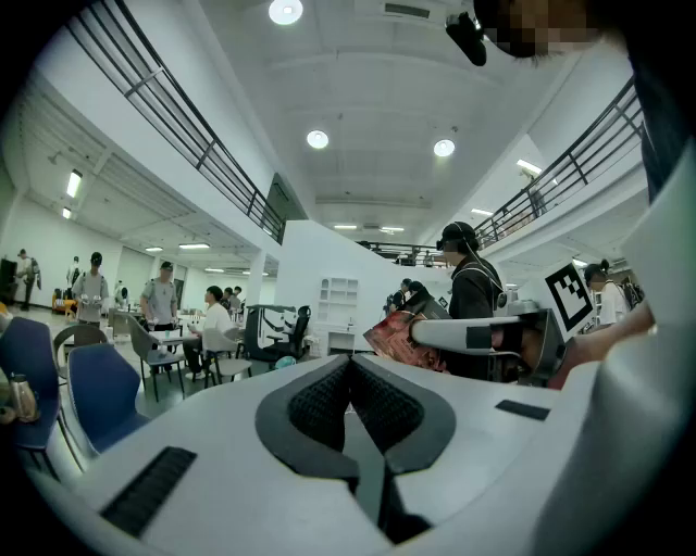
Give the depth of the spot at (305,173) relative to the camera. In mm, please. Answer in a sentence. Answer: From where the picture was taken, the spot at (305,173) is about 5670 millimetres away.
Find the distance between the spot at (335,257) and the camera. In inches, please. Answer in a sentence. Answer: The spot at (335,257) has a depth from the camera of 189.9 inches.
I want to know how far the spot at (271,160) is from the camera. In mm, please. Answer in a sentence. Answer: From where the picture was taken, the spot at (271,160) is about 4073 millimetres away.
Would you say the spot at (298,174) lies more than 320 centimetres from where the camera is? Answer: yes
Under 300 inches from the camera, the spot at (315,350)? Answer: yes
